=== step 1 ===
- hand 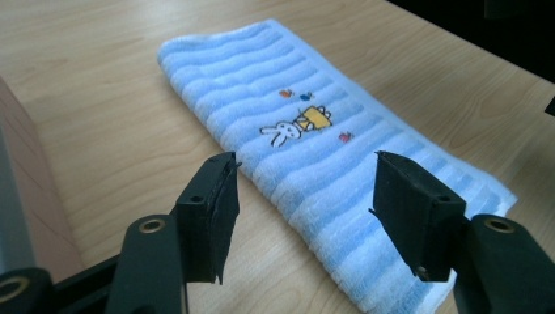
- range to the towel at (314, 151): 19.4 cm
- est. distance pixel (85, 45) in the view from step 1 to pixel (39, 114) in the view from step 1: 9.6 cm
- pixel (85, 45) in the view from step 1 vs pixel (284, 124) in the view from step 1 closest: pixel (284, 124) in the view from step 1
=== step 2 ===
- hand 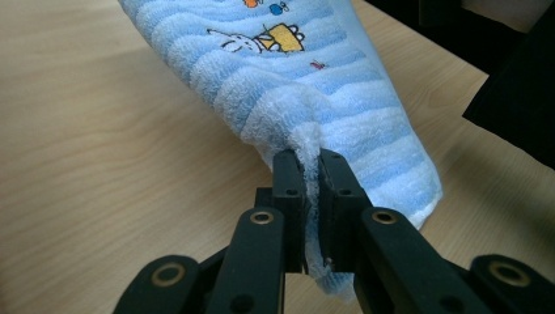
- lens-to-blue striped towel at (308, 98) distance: 12.3 cm
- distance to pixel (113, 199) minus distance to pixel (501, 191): -5.6 cm
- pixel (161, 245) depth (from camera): 15.0 cm
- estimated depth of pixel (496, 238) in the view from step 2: 19.0 cm
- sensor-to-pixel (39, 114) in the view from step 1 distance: 21.6 cm
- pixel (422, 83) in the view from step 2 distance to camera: 28.7 cm
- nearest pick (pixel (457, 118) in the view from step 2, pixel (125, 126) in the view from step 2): pixel (125, 126) in the view from step 2
